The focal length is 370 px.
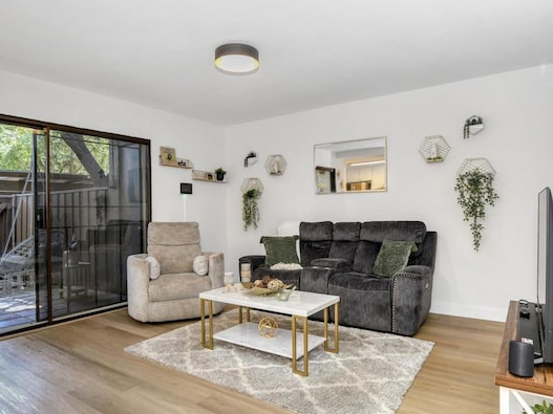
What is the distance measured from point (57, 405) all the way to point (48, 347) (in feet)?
3.64

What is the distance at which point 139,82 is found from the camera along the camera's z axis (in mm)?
3843

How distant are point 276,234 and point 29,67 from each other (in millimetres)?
3346

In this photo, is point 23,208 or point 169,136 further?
point 169,136

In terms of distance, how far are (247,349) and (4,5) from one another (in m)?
2.91

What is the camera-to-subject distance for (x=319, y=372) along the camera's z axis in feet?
8.25

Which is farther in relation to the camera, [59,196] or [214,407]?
[59,196]

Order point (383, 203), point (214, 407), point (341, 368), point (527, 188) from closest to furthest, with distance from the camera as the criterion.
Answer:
point (214, 407) → point (341, 368) → point (527, 188) → point (383, 203)

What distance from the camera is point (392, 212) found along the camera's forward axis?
4341 mm

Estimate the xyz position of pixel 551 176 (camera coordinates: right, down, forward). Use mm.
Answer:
(2552, -282, 3497)

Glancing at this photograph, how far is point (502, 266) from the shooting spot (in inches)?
146

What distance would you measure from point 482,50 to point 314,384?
2990 mm

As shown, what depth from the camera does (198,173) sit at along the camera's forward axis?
536cm

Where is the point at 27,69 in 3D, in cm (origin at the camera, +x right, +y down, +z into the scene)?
(-230, -127, 346)

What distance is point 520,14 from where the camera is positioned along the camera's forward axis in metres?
2.63

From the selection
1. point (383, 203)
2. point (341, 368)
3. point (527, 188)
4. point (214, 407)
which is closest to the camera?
point (214, 407)

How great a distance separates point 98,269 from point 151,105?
209cm

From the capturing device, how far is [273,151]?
5327mm

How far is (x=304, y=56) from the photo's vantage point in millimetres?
3249

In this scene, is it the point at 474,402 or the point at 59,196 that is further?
the point at 59,196

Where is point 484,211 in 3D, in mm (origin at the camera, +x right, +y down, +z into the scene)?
(2094, 43, 3790)

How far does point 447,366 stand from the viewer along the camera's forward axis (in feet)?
8.63

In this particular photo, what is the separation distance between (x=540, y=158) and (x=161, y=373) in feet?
12.4
